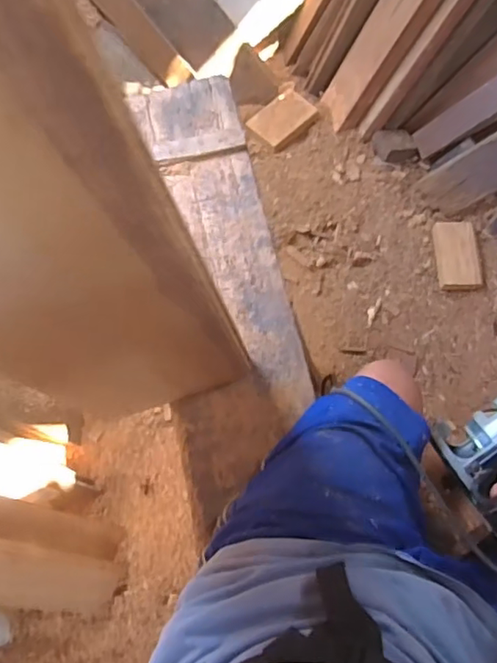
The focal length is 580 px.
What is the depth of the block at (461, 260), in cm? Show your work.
Opposite edges: (453, 221), (462, 290)
Real size ≈ 17.2 cm
Size in pixels = √((462 - 453)² + (290 - 221)²) = 70 px
Depth = focal length × real size / size in pixels = 580 × 17.2 / 70 = 142.5 cm
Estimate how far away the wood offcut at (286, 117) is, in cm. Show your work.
Opposite edges: (258, 139), (308, 100)
Real size ≈ 16.1 cm
Size in pixels = √((308 - 258)² + (139 - 100)²) = 63 px
Depth = focal length × real size / size in pixels = 580 × 16.1 / 63 = 148.2 cm
